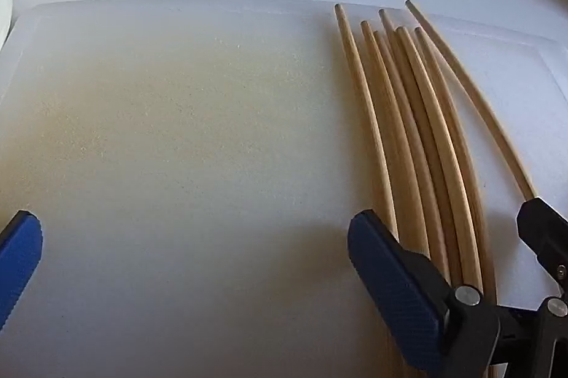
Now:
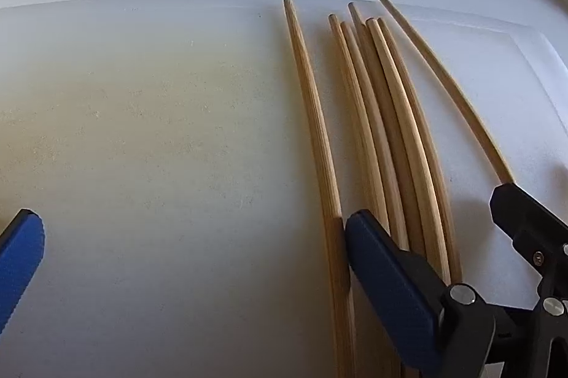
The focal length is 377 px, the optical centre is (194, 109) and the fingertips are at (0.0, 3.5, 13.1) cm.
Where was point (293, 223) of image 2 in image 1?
[336, 223]
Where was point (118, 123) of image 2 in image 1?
[165, 121]
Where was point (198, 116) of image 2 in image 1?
[247, 117]
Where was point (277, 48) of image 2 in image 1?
[328, 54]
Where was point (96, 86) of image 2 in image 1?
[142, 84]
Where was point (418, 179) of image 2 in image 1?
[452, 189]
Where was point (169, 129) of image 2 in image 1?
[218, 128]
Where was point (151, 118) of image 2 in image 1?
[199, 116]
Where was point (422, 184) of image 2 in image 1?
[456, 194]
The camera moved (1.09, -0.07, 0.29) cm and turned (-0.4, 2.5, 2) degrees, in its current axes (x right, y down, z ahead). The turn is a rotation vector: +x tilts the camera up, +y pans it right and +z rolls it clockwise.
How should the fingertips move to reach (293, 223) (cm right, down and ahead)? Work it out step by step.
In image 1: (336, 223)
Lens distortion: too large to triangulate
Estimated depth ≈ 11.7 cm
Right of the camera ≈ 3.3 cm
Down from the camera ≈ 3.7 cm
Offset = (right, down, depth) - fingertips = (3.3, 3.7, 11.7) - (0.0, 3.5, 13.1) = (3.3, 0.2, -1.4) cm
Would the fingertips close on that exact spot? maybe
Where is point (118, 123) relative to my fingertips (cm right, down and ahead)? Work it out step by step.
In image 1: (165, 121)
Lens distortion: small
With the camera's turn undone = (165, 121) rotated by (0.4, -2.5, -2) degrees = (149, 120)
Shift in x = 149 - 118 = 31 px
Pixels from centre = 149 - 194 = -45 px
Depth = (focal length * move right - pixels from centre * move ahead) / shift = (377 * 1.09 - (-45) * 0.29) / 31 = (410.93 - (-13.05)) / 31 = 423.98 / 31 = 13.7 cm
Right of the camera = (x - centre x) * depth / focal length = (118 - 194) * 13.7 / 377 = -2.8 cm
Down from the camera = (y - centre y) * depth / focal length = (123 - 109) * 13.7 / 377 = 0.5 cm
Offset = (right, down, depth) - fingertips = (-2.8, 0.5, 13.7) - (0.0, 3.5, 13.1) = (-2.8, -3.0, 0.6) cm
Would the fingertips close on that exact spot? no
